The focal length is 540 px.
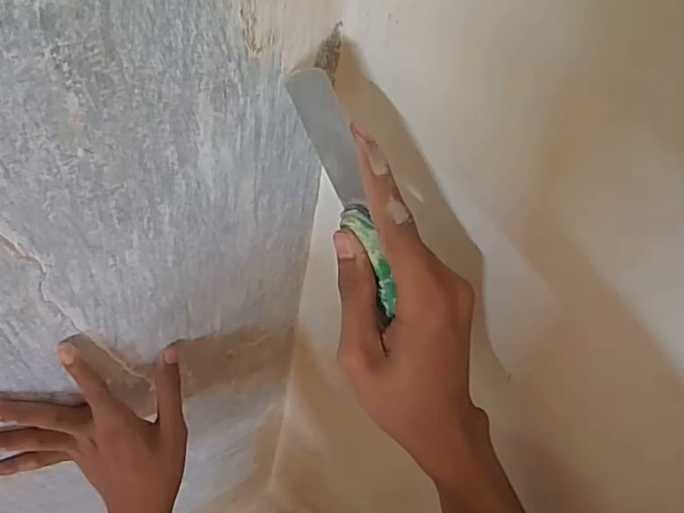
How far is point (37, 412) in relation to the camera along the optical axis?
11.34 inches

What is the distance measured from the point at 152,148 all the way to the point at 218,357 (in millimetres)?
281

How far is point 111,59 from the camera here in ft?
0.598

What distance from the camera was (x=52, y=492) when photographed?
0.415m

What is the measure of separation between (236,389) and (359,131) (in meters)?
0.416

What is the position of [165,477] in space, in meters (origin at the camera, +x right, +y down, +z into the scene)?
(-0.124, 0.164, 0.359)

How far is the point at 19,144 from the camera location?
17.4 centimetres

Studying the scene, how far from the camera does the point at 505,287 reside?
313mm

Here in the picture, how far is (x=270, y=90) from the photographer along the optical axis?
269 millimetres

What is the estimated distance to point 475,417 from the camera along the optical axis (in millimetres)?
313

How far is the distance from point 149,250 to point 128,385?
0.148 metres

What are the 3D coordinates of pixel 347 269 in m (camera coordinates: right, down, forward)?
(0.003, 0.007, 0.282)

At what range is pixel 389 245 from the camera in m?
0.257

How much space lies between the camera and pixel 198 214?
299 millimetres

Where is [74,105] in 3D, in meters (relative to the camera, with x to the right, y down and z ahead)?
(-0.101, -0.059, 0.183)
